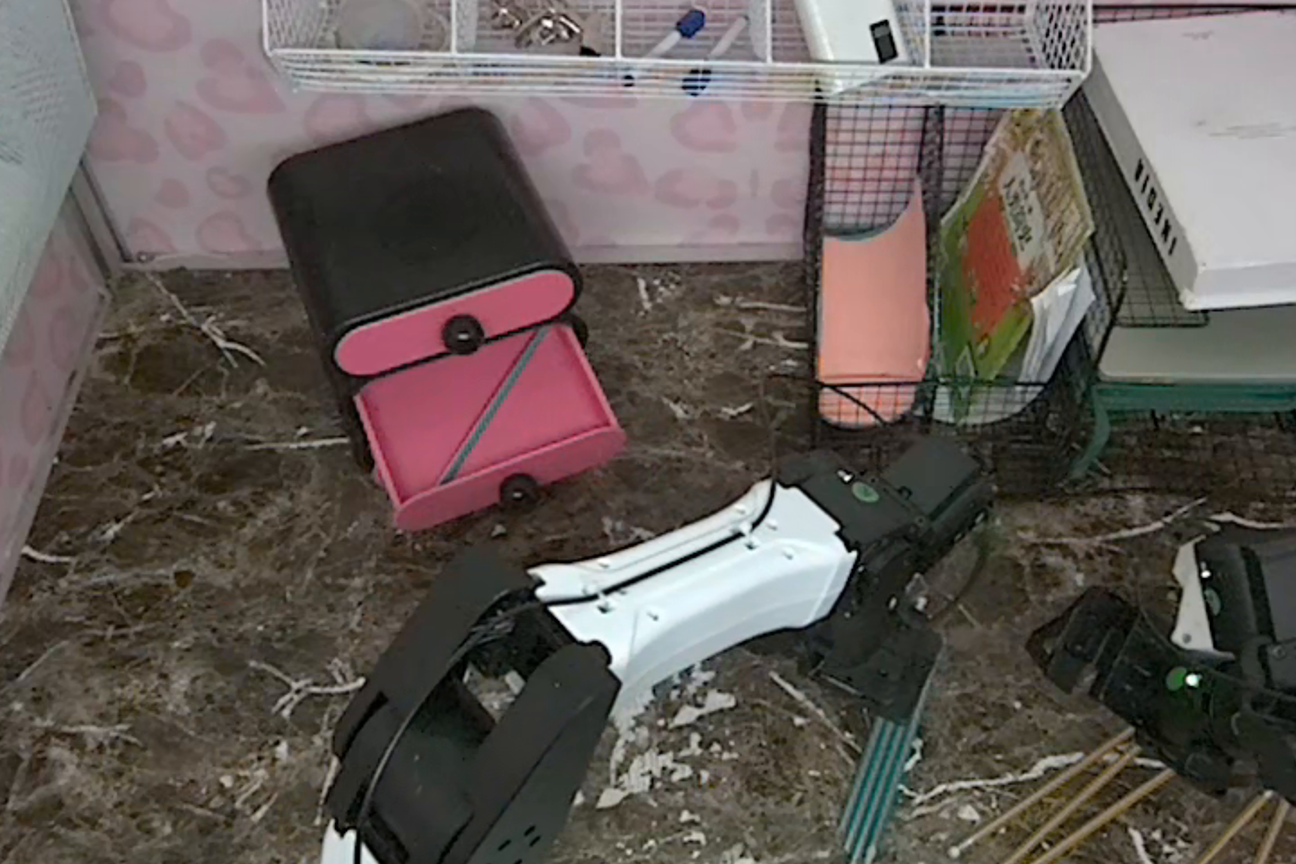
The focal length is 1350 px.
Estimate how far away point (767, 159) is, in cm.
118.0
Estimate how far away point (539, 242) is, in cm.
101.9
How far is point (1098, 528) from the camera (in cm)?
104.5
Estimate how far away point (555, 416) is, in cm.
102.5
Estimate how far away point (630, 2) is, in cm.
102.8
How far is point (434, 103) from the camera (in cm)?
113.7
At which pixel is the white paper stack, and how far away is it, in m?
(1273, 177), 0.937 m
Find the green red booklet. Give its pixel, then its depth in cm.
(1019, 249), 103.4 cm
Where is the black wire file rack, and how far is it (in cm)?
(967, 287), 111.0 cm
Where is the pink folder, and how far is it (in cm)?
(872, 299), 115.0 cm
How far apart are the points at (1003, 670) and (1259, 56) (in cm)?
50.8
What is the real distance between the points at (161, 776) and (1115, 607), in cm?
64.7
